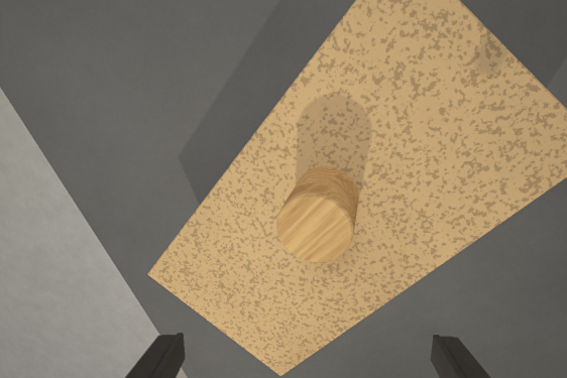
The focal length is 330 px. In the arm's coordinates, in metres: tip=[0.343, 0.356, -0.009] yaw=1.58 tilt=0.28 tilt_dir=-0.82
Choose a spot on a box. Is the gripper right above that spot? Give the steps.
Box: pixel (408, 156)
Where the gripper would land: (330, 256)
Offset right in the picture ≈ 0.032 m
Offset up in the picture ≈ 0.038 m
Picture right, in the arm's axes = (cos(yaw), sin(yaw)) = (cos(1.58), sin(1.58)) = (-0.009, 1.000)
Picture up, in the arm's axes = (-sin(yaw), cos(yaw)) = (-1.000, -0.009)
Move = offset right · picture right + offset up · picture up = 0.032 · (-0.009, 1.000) + 0.038 · (-1.000, -0.009) = (-0.038, 0.032) m
Target = tip + move = (0.343, 0.356) + (-0.038, 0.032) = (0.305, 0.388) m
Length of the move = √((-0.038)² + 0.032²) = 0.050 m
Lined up (within 0.02 m)? 0.050 ≥ 0.02, so no
